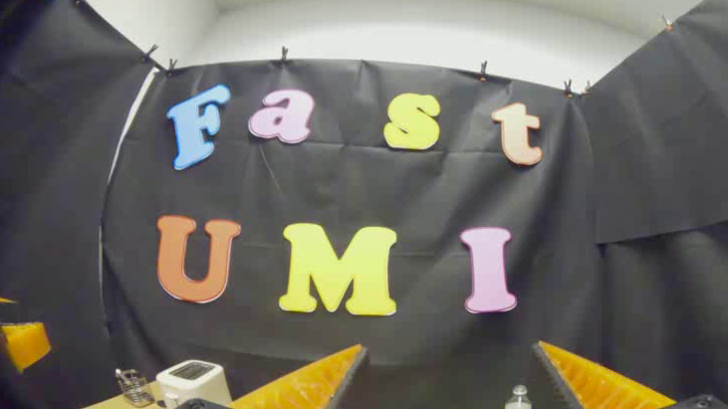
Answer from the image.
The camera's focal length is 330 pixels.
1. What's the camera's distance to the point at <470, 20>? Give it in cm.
145.2
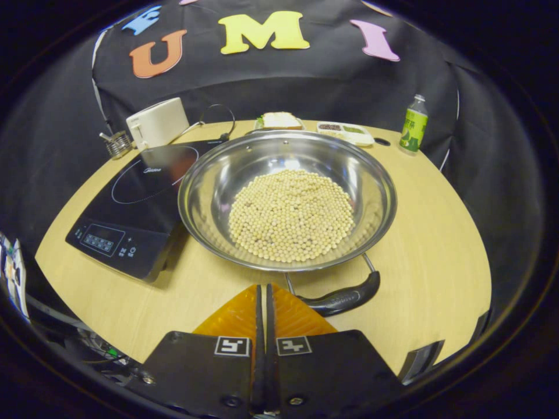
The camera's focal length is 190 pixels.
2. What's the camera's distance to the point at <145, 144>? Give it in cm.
42.7
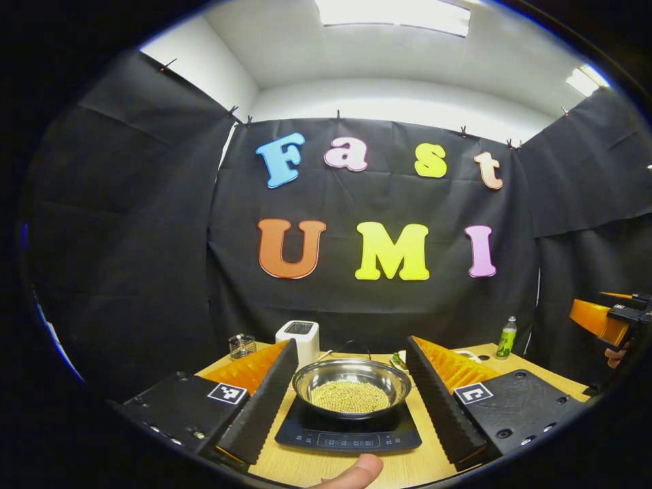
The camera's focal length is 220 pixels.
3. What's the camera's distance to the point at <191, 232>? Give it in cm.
86.1
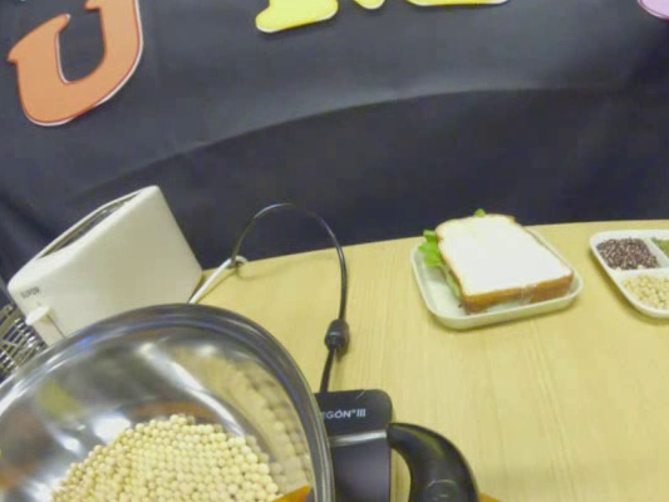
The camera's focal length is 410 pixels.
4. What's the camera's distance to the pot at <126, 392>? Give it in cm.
22.5
